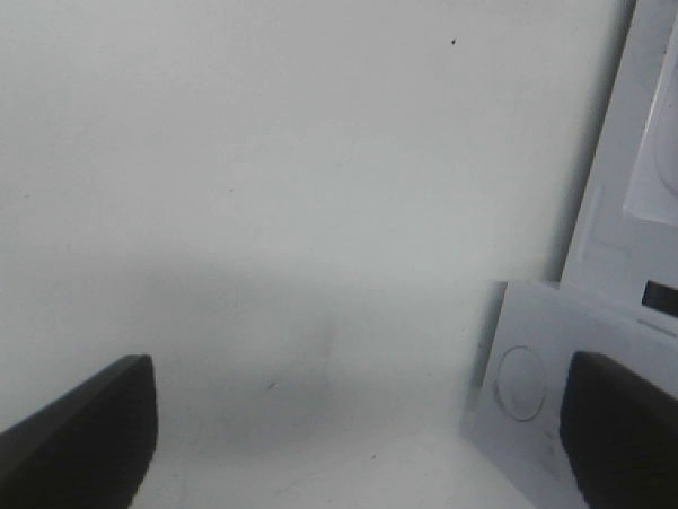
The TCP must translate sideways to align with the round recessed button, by 8.3 cm right.
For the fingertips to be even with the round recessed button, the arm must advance 13.8 cm.
